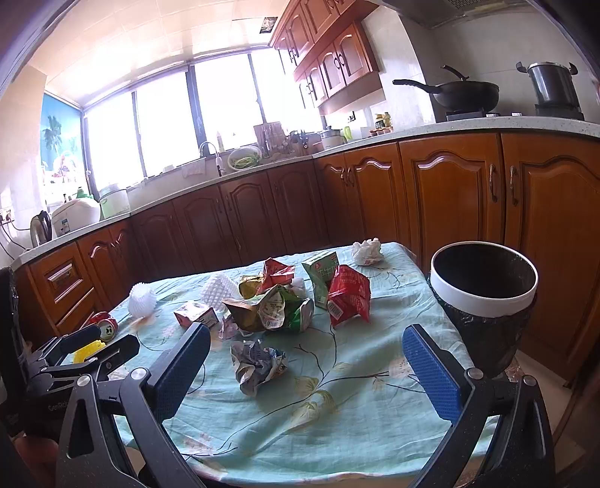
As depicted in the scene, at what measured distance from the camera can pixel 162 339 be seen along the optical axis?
356mm

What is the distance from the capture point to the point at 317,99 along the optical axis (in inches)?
66.89

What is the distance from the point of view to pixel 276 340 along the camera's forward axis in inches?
12.31

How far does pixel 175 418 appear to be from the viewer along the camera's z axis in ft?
0.624

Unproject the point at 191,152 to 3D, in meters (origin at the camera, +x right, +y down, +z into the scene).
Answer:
(-1.109, -1.027, 1.901)

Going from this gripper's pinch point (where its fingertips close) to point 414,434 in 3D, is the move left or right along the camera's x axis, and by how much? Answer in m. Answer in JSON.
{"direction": "right", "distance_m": 0.095}

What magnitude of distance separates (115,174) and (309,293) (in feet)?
7.478

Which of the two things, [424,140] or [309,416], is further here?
[424,140]

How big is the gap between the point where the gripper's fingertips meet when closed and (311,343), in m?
0.180

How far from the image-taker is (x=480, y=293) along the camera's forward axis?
14.63 inches

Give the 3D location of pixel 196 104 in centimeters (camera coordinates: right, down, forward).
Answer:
(-108.5, -153.5, 175.9)

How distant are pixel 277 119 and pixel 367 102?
0.959m

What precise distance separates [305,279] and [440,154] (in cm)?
62.9

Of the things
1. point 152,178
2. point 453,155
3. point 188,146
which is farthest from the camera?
point 188,146

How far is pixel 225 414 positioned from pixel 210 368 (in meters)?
0.085

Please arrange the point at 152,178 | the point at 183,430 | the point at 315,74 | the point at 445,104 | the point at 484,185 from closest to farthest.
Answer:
the point at 183,430 → the point at 484,185 → the point at 445,104 → the point at 315,74 → the point at 152,178

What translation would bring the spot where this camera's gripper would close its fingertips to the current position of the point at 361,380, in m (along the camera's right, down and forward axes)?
(0.059, 0.094, 0.086)

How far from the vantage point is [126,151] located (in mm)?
1607

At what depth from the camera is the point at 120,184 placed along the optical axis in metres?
1.375

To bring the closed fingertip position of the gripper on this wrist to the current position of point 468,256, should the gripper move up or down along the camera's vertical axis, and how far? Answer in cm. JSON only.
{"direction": "up", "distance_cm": 3.8}

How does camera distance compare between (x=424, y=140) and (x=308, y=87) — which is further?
(x=308, y=87)

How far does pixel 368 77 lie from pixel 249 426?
1687 mm

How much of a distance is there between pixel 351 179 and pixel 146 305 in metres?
1.159

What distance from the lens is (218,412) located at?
0.204 m

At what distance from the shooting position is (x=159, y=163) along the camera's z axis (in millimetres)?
1818

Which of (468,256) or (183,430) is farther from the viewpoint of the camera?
(468,256)

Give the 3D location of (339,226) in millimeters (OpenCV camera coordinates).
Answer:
(245, -214, 1594)
